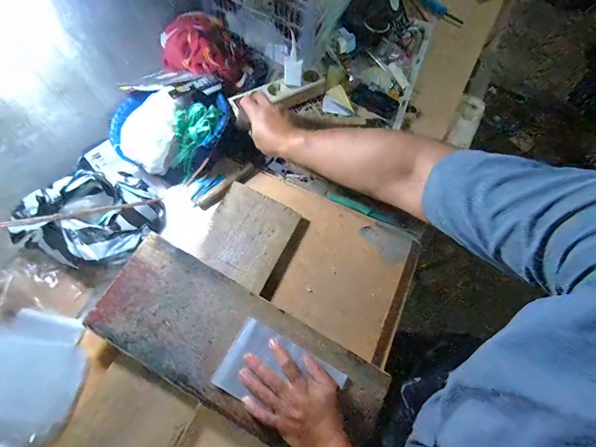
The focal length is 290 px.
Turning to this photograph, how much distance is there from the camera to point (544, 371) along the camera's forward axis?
19.9cm

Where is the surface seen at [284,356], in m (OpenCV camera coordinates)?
(-0.022, 0.207, 0.448)

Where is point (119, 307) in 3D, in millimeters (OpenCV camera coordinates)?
(-290, 137, 468)

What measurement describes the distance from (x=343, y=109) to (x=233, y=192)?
32.1 cm

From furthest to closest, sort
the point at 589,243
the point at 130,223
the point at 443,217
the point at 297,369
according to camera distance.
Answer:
the point at 130,223
the point at 297,369
the point at 443,217
the point at 589,243

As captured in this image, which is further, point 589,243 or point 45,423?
point 45,423

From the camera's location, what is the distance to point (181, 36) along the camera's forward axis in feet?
1.991

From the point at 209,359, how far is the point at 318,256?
10.25 inches

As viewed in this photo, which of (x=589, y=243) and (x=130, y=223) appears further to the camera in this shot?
(x=130, y=223)

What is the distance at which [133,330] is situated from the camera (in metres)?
0.461

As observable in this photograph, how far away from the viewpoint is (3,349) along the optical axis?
0.484m

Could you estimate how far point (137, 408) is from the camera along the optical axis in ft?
1.493

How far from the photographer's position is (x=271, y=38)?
64.5 cm

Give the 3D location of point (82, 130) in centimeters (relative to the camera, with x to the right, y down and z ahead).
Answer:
(-42.1, -18.3, 56.2)

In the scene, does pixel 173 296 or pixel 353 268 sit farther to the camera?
pixel 353 268

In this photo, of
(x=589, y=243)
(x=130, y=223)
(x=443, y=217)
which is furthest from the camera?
(x=130, y=223)

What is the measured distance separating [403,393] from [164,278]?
42.7 cm

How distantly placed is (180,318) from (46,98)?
1.420ft

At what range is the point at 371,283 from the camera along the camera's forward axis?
1.842ft

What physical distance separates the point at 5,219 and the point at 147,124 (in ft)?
0.959

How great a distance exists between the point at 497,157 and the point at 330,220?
0.344m

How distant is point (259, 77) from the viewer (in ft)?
2.312

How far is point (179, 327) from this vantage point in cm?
46.7
